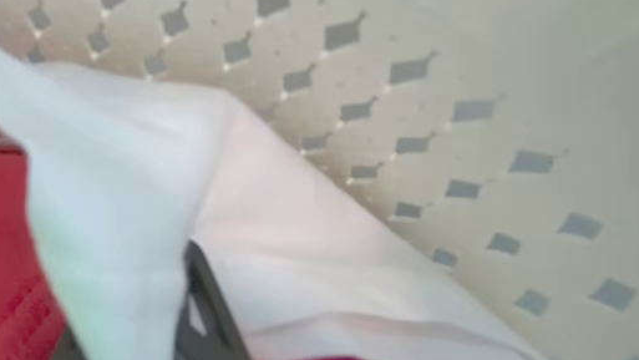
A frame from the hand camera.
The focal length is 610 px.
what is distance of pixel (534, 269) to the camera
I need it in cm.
12.8 cm or so.
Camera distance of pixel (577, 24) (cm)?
That's 9.4 cm.
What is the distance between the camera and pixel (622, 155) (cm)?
It's roughly 10.8 cm from the lens.
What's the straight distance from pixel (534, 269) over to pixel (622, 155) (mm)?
I get 29 mm.
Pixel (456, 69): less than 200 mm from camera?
yes
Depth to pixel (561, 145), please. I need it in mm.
Roughly 111 mm from the viewpoint.
